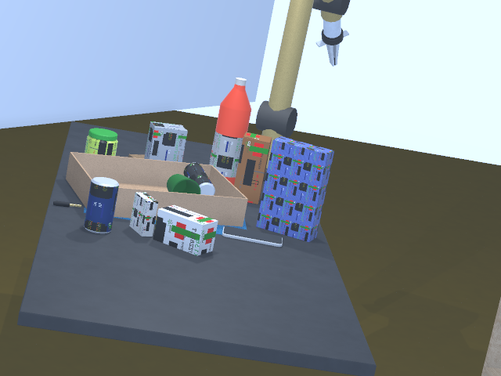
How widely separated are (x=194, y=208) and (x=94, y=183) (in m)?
0.334

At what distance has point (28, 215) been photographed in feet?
18.207

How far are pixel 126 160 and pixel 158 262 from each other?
2.034 feet

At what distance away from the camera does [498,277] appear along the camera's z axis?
5953 mm

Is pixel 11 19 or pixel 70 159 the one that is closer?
pixel 70 159

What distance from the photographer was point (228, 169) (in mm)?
3763

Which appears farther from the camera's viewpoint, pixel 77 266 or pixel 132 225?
pixel 132 225

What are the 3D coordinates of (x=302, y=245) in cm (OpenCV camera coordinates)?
(13.1, 14.5, 341.1)

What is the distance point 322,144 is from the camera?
790.3 centimetres

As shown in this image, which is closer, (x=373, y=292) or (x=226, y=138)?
(x=226, y=138)

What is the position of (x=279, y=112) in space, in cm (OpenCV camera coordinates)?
(8.3, -21.9, 393.1)

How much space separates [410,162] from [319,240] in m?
4.474

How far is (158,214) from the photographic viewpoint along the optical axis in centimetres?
321.1

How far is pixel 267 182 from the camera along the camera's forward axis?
11.357 ft

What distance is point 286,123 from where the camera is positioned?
154.26 inches

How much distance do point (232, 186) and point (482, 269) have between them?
2734 millimetres

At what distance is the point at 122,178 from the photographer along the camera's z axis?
3.639m
